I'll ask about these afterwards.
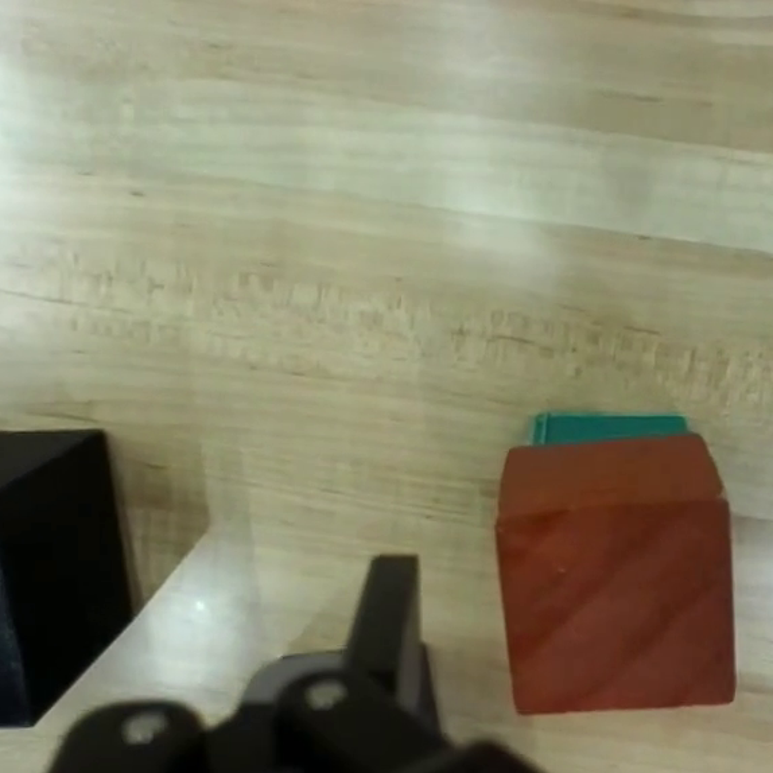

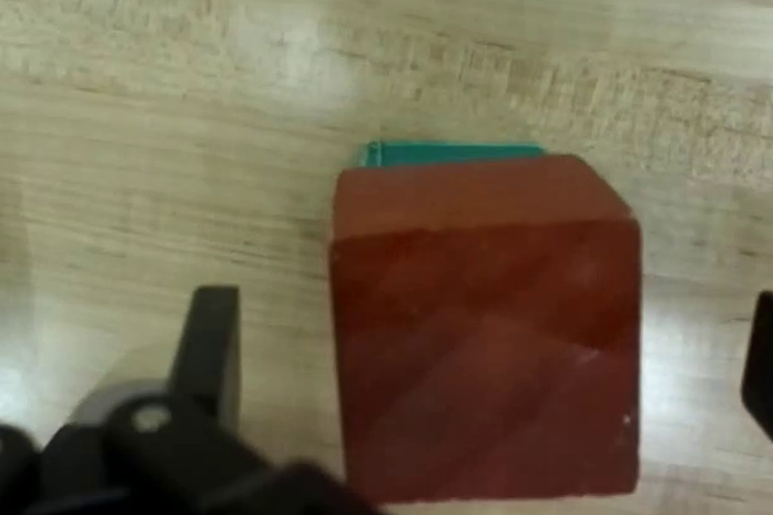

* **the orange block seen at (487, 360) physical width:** 47 mm
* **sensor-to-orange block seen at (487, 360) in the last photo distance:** 145 mm
